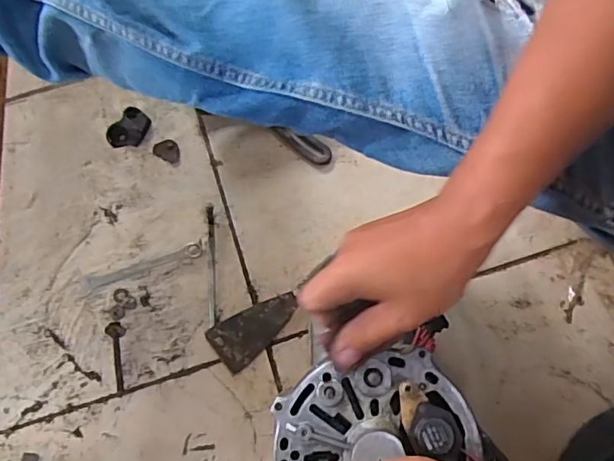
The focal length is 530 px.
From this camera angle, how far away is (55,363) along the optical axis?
608mm

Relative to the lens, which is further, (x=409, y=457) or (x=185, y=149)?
(x=185, y=149)

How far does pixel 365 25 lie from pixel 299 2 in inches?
1.94

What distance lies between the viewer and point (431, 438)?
326mm

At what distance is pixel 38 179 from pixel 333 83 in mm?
447

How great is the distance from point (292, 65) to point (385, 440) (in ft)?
0.89

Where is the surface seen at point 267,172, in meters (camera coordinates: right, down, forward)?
(-0.049, -0.071, 0.662)

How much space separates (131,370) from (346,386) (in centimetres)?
33.9

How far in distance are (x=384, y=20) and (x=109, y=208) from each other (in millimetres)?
425

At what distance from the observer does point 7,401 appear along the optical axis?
598 mm

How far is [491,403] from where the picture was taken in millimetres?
570

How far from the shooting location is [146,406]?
1.934ft

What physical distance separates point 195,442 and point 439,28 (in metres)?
0.47

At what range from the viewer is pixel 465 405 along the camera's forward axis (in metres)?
0.34

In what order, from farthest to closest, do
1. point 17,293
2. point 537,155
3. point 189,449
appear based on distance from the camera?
point 17,293, point 189,449, point 537,155

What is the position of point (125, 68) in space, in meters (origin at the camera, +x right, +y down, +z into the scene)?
(-0.154, -0.137, 0.467)

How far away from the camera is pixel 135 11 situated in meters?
0.43

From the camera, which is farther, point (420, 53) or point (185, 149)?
point (185, 149)

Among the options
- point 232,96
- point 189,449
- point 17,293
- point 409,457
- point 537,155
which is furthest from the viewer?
point 17,293

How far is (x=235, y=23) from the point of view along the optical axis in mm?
421

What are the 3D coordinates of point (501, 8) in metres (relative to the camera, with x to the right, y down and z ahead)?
(0.122, -0.138, 0.336)

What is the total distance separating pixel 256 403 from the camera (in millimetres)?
583

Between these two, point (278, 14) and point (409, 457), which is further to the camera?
point (278, 14)
